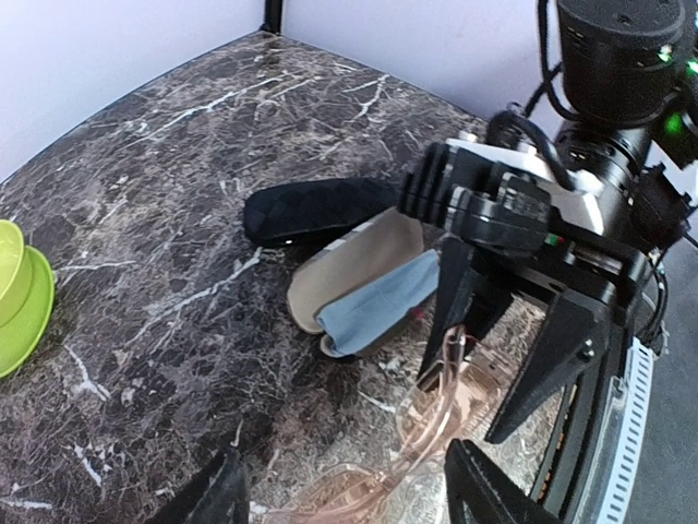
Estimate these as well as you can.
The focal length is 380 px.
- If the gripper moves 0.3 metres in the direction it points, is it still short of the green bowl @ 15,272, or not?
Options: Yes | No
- No
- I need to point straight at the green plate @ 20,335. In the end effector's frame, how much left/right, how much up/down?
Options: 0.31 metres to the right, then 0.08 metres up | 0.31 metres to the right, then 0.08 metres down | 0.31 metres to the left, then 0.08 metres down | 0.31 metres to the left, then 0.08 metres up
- 0.31 metres to the left, then 0.08 metres down
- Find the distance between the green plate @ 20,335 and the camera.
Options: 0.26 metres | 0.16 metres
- 0.26 metres
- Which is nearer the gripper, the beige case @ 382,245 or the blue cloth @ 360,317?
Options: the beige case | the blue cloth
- the blue cloth
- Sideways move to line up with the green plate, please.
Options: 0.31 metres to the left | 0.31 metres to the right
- 0.31 metres to the left
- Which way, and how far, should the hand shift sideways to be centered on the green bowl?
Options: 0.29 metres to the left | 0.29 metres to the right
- 0.29 metres to the left
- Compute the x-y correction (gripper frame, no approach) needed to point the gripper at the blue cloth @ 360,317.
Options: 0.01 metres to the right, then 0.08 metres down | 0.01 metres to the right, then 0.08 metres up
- 0.01 metres to the right, then 0.08 metres down
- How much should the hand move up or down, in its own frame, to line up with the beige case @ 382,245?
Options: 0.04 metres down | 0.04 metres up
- 0.04 metres down
